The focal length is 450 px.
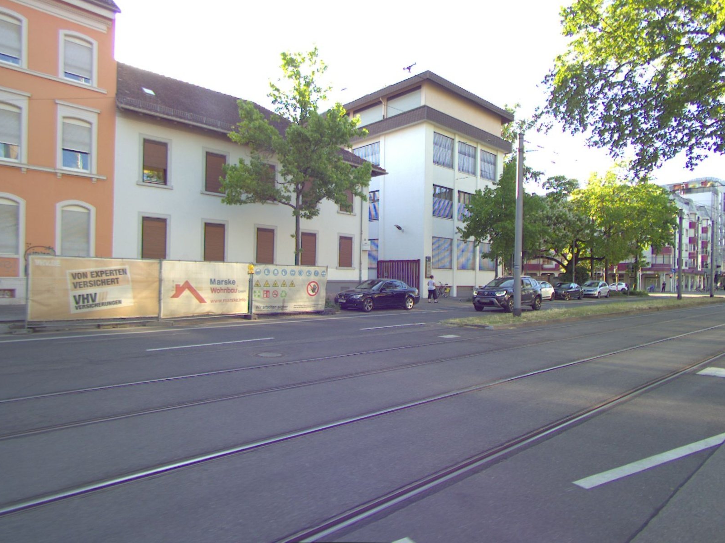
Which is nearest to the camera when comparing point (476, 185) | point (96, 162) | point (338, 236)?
point (96, 162)

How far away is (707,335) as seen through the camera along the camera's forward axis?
12277 millimetres

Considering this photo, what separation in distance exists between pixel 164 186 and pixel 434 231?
19890 mm

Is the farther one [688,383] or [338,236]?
[338,236]

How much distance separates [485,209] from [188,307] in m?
21.9

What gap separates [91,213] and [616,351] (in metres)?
18.4

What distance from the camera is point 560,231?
147ft

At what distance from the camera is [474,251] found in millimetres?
37170

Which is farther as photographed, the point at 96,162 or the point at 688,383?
the point at 96,162

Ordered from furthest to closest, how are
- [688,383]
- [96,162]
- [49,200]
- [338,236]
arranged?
1. [338,236]
2. [96,162]
3. [49,200]
4. [688,383]

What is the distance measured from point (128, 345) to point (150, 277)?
5072 mm

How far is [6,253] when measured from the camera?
15540 mm

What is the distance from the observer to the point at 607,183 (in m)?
46.0

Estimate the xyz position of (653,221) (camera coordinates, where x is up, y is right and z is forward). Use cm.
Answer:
(528, 3213, 5107)

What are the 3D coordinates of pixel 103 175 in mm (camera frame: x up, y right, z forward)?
(3773, -10549, 17725)

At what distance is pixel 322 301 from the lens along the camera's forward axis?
19.5m

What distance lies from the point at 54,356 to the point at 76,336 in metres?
2.68

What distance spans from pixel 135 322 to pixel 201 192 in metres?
9.03

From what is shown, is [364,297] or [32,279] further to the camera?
[364,297]

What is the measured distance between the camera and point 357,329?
11.9m

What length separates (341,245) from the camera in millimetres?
26940

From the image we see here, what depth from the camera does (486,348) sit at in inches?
370

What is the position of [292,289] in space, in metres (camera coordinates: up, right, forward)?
(-0.70, -2.79, 17.42)
